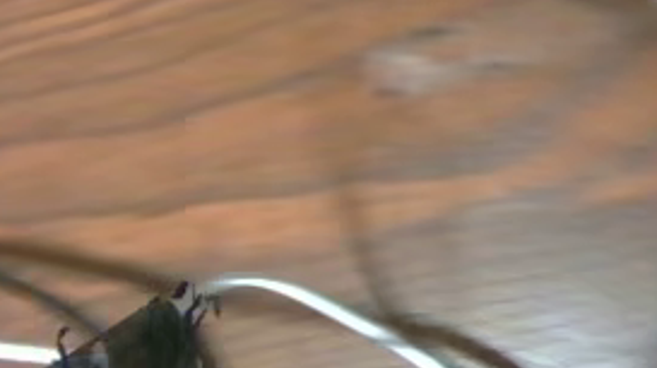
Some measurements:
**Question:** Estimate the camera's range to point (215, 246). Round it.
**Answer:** 9 in or so.

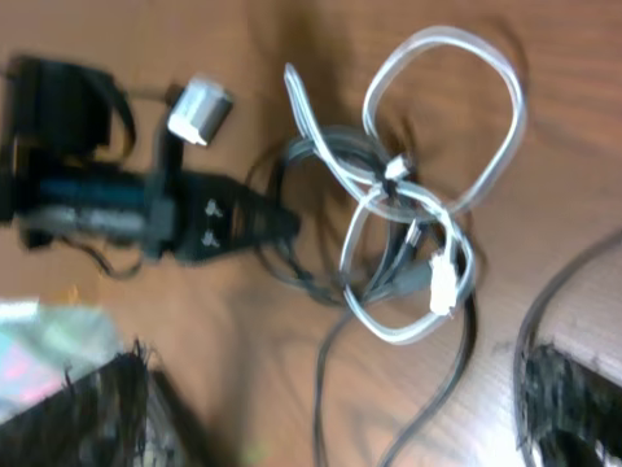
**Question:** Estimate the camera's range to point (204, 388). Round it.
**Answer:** 20 in or so.

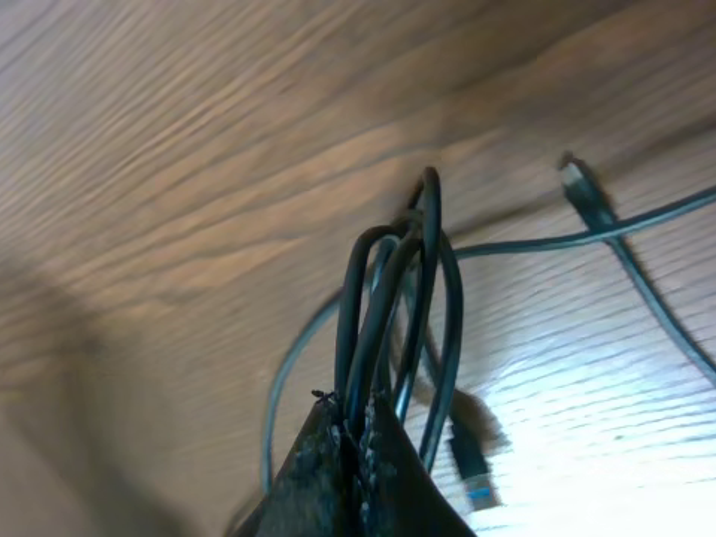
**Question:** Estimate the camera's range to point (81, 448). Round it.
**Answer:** 13 in or so.

